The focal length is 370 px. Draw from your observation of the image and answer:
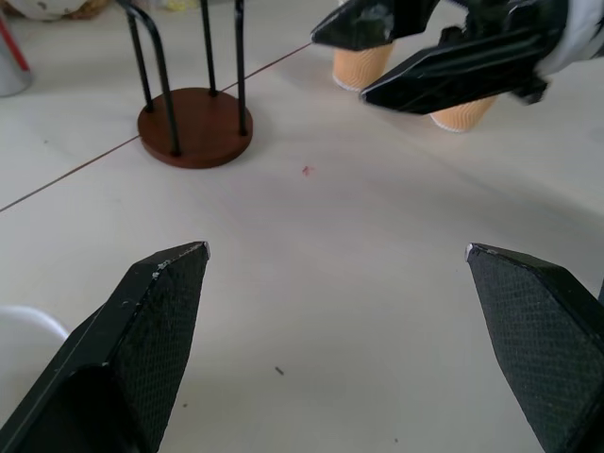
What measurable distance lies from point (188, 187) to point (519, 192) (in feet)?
1.009

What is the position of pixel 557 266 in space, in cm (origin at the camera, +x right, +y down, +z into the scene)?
(5.3, 0.8, 7.6)

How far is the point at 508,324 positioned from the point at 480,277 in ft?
0.051

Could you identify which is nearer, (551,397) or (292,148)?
(551,397)

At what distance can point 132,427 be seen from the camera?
62 mm

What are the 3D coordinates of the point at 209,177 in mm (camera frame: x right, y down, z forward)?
(-78, -42, 315)

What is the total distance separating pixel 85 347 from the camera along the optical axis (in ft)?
0.191

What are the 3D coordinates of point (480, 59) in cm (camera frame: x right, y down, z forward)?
(7.6, -7.2, 15.7)

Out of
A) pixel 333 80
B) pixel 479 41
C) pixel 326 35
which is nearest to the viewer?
pixel 479 41

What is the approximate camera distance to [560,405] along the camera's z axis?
0.217ft

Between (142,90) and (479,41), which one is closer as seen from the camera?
(479,41)

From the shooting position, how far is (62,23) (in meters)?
0.411

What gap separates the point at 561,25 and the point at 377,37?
89mm

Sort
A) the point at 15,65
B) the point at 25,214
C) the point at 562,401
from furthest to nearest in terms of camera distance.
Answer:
the point at 15,65, the point at 25,214, the point at 562,401

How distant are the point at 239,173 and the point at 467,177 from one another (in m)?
0.217

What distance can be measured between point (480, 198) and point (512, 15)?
0.209 m

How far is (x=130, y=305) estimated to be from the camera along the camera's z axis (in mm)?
65

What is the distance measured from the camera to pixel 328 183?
32.8 centimetres

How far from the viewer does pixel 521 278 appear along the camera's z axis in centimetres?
7.8

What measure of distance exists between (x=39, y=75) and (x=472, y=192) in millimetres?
431

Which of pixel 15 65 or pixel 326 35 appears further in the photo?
pixel 15 65

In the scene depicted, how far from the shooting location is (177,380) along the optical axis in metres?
0.080

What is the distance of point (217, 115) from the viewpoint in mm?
350
